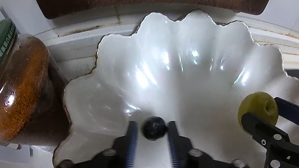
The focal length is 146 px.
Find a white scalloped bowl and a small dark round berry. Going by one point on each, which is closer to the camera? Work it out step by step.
White scalloped bowl: at (189, 60), depth: about 18.9 cm
Small dark round berry: at (155, 129), depth: about 11.6 cm
Compare the depths: 11.6 < 18.9
Closer: small dark round berry
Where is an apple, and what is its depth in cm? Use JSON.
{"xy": [257, 105], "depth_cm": 11.6}
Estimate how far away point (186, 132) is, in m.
0.157
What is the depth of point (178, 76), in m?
0.186
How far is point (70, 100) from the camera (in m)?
0.111
